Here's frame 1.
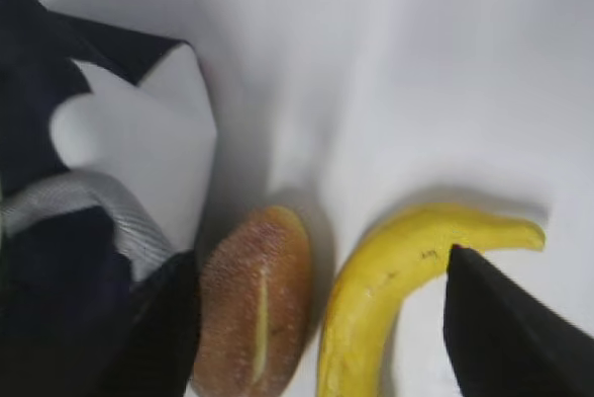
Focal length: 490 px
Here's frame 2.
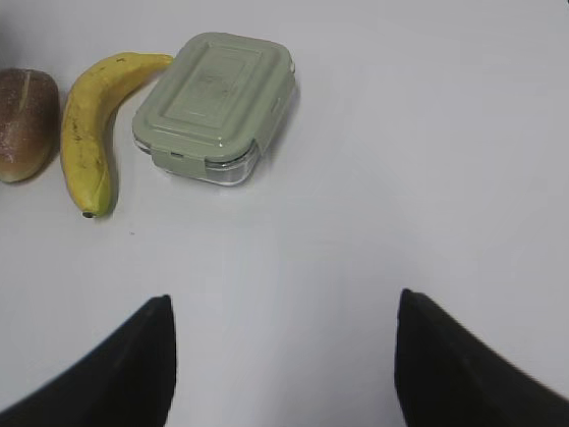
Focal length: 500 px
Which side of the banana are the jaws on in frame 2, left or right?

right

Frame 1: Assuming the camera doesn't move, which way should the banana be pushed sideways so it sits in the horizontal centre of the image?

left

